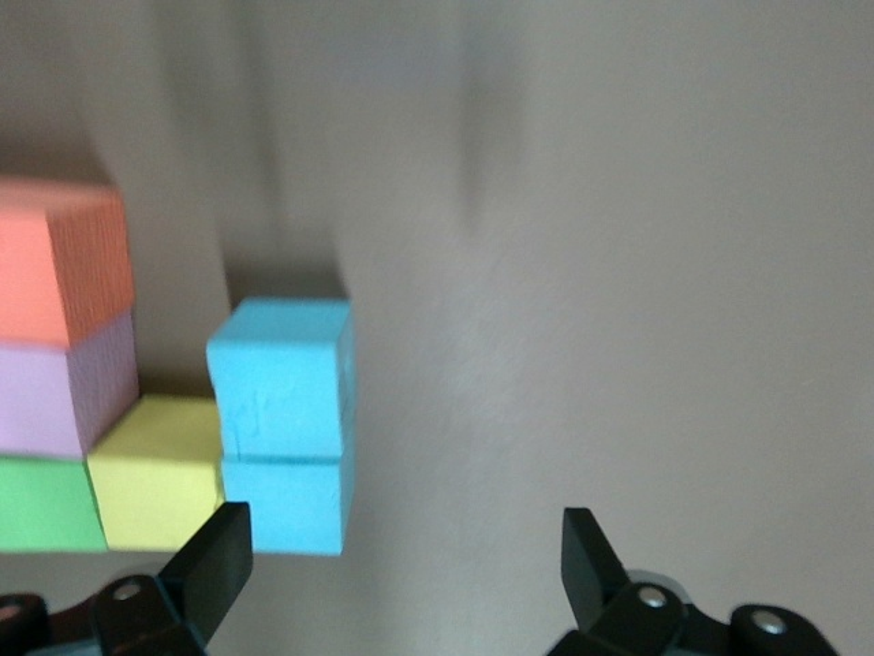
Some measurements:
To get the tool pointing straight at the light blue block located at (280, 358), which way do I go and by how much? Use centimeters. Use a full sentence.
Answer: For the TCP to aim directly at the light blue block located at (280, 358), the required in-plane correction is 6.1 cm to the left and 4.5 cm up.
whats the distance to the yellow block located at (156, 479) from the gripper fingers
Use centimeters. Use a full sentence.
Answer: The Euclidean distance from the gripper fingertips to the yellow block located at (156, 479) is 16.2 cm.
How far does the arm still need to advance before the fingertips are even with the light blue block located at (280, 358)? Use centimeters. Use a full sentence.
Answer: The fingertips would come level with the light blue block located at (280, 358) after a forward move of 7.3 cm.
